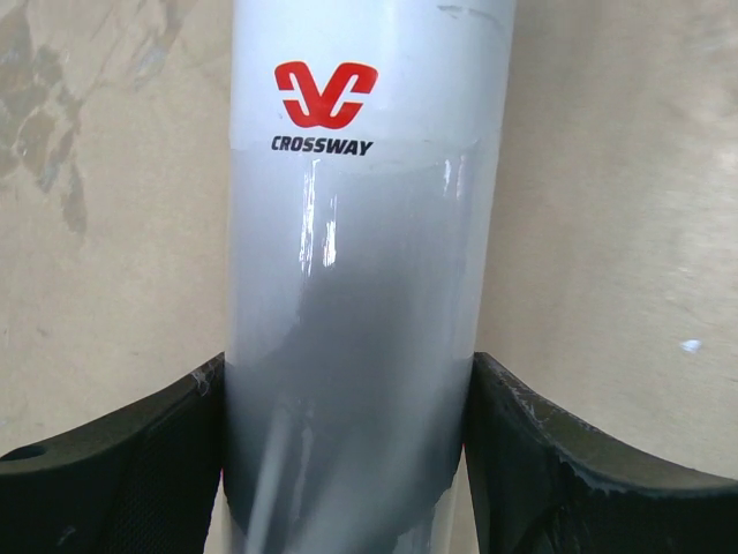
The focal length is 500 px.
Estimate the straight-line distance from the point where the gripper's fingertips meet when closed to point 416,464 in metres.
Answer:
0.044

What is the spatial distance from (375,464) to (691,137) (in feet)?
0.549

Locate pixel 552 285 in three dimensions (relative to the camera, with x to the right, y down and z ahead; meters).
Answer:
(0.072, 0.003, 0.191)

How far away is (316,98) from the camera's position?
9.4cm

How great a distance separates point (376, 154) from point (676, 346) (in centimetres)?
15.2

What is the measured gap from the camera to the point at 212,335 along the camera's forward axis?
8.86 inches

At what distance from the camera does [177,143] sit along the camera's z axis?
228 millimetres

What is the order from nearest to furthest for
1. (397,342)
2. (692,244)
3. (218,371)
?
(397,342) → (218,371) → (692,244)

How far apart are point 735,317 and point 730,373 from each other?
0.021 metres

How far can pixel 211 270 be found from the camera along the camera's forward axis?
22.5cm

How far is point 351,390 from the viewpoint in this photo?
101 mm

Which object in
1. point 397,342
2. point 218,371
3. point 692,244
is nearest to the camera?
point 397,342

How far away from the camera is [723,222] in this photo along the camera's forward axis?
17.7 cm

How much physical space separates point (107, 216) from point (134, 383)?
8.0 centimetres

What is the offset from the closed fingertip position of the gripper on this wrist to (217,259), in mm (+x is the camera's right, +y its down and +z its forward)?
(-65, -34, 76)

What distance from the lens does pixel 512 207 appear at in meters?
0.195

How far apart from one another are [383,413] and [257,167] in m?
0.057

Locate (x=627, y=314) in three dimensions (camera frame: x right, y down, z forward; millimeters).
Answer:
(99, 14, 185)

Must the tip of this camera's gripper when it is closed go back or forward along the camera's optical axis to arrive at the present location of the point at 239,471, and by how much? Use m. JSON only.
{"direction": "back", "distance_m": 0.032}

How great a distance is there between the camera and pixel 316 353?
0.101 meters

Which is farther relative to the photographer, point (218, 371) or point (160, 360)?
point (160, 360)

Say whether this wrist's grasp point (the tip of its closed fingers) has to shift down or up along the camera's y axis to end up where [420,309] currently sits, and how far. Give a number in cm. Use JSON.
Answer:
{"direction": "up", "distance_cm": 2.0}

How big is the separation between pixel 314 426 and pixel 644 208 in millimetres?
152

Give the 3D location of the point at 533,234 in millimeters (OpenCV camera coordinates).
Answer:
(65, -16, 193)

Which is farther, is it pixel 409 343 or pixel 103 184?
pixel 103 184

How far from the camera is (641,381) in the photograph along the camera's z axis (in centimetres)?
18.4

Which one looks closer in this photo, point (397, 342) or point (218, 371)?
point (397, 342)
